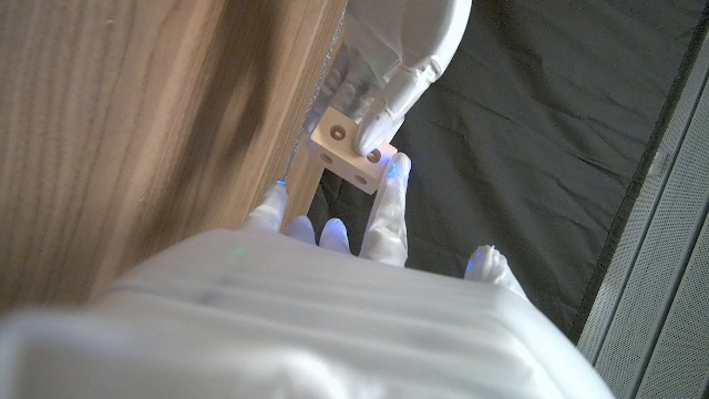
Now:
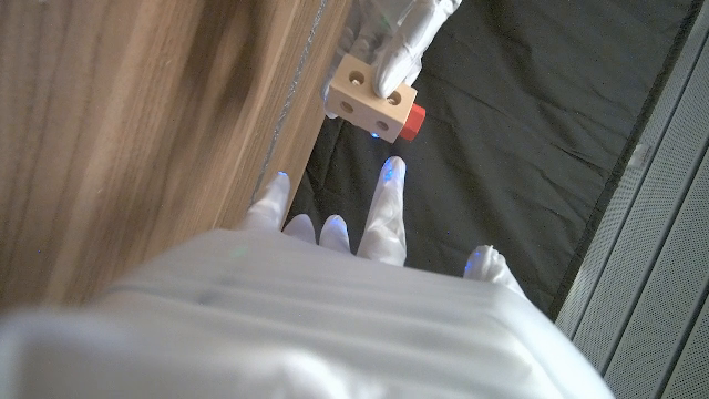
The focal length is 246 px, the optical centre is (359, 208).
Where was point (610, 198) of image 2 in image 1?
[632, 206]
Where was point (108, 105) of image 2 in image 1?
[154, 118]
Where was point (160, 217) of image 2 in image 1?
[190, 225]
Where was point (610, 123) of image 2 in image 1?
[627, 130]
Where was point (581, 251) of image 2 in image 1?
[603, 261]
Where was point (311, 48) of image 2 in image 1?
[329, 64]
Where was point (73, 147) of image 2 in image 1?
[124, 157]
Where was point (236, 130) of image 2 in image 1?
[260, 142]
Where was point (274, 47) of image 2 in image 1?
[296, 63]
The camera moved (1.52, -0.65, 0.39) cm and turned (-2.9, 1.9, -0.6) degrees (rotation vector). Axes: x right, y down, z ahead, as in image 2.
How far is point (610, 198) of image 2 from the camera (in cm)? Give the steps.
In image 1: (632, 206)
Lens distortion: small
Without the rotation = (632, 206) rotated by (2.9, -1.9, 0.6) degrees = (615, 197)
Shift in x = 615 - 610 = 5 px, too small to triangulate
Estimated depth ≈ 69.8 cm
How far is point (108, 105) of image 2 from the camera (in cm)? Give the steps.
In image 1: (154, 118)
Lens distortion: small, but non-square pixels can throw off triangulation
Estimated depth ≈ 16.0 cm
